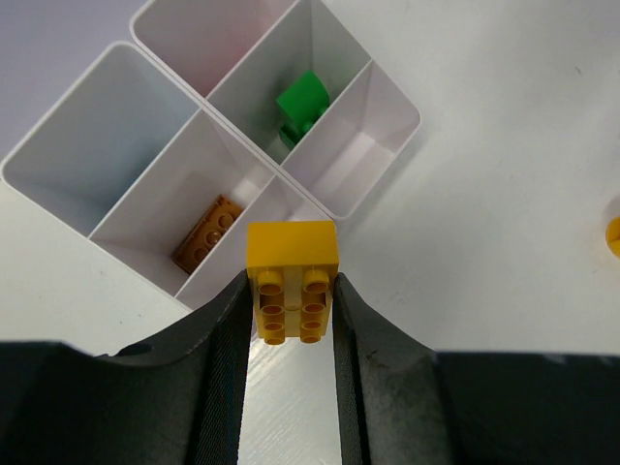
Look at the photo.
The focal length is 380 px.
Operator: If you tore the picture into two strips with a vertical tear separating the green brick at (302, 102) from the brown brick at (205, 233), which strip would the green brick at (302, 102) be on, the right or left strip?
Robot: right
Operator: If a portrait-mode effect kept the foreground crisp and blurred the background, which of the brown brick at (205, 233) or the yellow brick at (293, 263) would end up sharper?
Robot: the yellow brick
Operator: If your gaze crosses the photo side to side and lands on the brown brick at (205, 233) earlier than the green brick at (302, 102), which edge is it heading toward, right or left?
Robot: right
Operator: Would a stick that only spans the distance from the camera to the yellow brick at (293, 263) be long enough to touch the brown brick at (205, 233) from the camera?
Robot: no
